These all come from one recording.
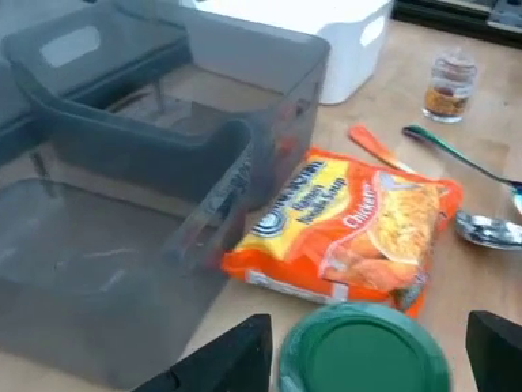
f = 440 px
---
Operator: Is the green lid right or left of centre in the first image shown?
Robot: Right
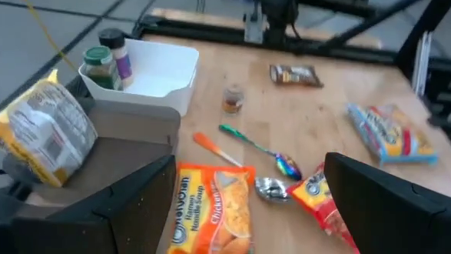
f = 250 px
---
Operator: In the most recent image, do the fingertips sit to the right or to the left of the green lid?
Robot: Right
